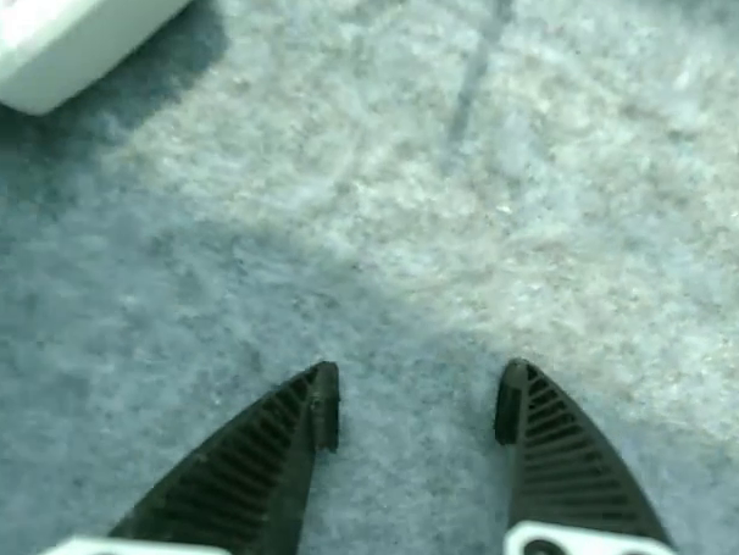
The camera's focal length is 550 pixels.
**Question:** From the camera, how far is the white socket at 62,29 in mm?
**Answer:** 102 mm

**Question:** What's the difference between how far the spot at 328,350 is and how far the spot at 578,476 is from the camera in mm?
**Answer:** 31 mm

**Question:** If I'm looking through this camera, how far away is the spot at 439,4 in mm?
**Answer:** 115 mm

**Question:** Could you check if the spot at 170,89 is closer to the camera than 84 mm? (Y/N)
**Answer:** N

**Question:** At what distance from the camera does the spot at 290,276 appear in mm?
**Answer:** 118 mm

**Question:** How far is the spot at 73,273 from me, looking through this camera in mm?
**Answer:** 119 mm

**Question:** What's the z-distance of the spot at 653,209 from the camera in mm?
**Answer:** 115 mm

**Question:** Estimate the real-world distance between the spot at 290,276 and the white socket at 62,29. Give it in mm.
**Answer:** 62 mm

